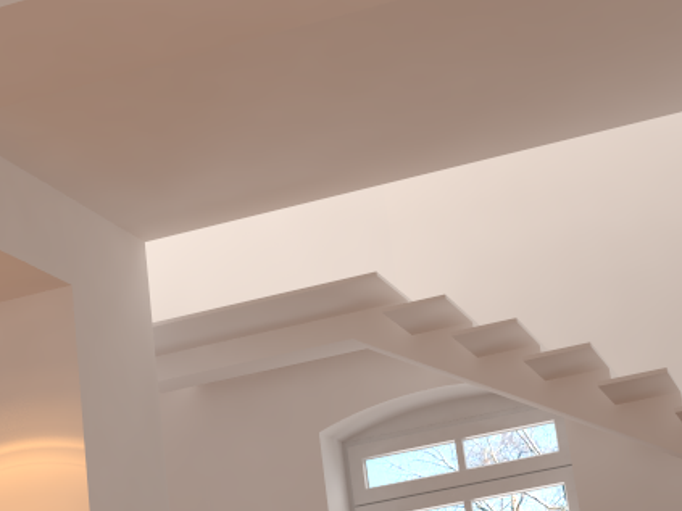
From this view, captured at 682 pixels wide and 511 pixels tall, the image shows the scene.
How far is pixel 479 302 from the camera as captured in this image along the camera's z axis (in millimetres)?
7414

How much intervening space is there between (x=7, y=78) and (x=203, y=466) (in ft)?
12.5

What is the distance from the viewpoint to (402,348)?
22.2ft

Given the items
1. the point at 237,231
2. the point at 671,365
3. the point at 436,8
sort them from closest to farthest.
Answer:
the point at 436,8 < the point at 671,365 < the point at 237,231

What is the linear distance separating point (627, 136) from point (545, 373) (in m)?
1.65

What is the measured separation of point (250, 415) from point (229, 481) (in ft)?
1.20

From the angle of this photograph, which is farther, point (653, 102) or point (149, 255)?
point (149, 255)

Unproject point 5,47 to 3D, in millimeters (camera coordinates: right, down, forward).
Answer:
(-919, -570, 4106)

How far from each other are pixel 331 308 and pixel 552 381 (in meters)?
1.11

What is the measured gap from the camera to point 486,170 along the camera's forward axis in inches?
299

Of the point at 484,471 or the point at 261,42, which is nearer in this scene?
the point at 261,42

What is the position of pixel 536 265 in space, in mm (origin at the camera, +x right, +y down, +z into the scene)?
(1010, 49, 7361)

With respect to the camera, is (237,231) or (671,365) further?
(237,231)

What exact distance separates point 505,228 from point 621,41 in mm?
2231

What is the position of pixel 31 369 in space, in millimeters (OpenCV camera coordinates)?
(-1255, 472, 5964)

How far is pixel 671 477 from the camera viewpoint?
6.82 meters

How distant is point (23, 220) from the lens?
5.77m

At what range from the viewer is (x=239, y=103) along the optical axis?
217 inches

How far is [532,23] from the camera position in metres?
5.15

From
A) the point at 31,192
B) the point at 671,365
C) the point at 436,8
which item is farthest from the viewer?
the point at 671,365

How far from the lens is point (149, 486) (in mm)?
6222

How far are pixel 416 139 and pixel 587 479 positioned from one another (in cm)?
206

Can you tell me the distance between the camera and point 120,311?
636 centimetres
